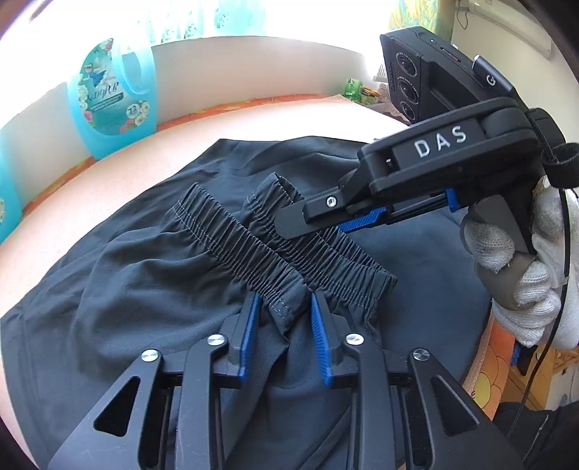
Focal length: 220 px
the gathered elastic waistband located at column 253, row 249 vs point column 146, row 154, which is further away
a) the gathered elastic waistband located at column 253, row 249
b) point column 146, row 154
b

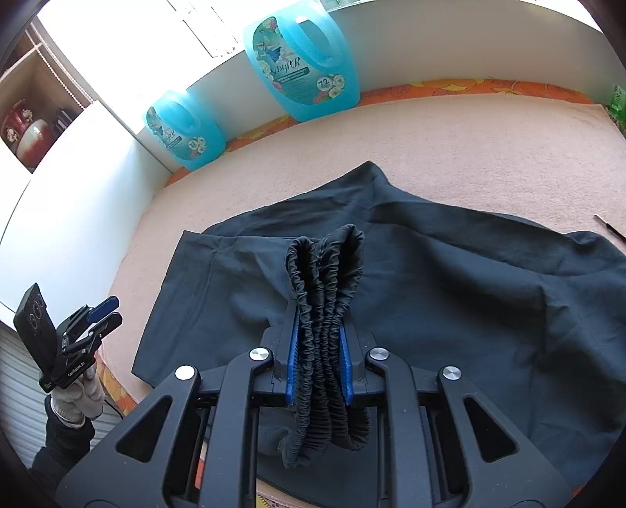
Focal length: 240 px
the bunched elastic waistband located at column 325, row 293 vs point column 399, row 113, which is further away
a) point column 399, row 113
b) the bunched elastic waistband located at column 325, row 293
a

